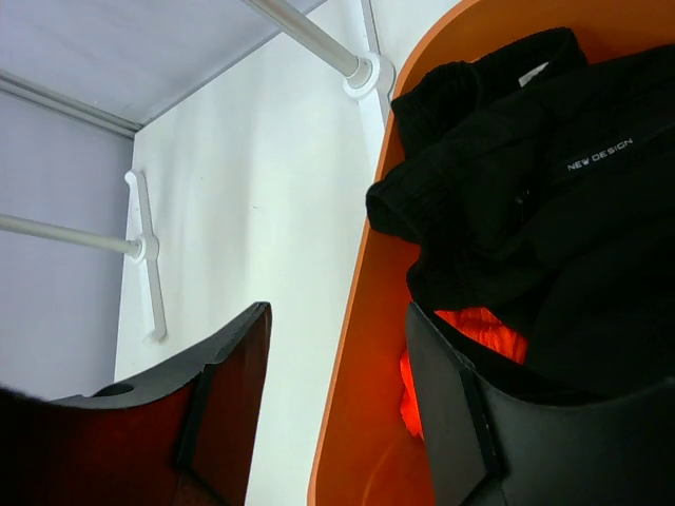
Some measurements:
> Please say if the black shorts at (527, 190) is on the left or right of the tool. Reply in plain English.
Right, as far as I can tell.
> how much further forward from fingertips to the black shorts at (527, 190)
Answer in centimeters. Round it. Reply in plain English.
9 cm along the approach axis.
> Is the orange shorts at (480, 327) at a distance of less than 30 cm from the tips of the gripper fingers?
yes
> Would you say the orange basket at (364, 348) is less than 7 cm from the gripper's fingertips?
no
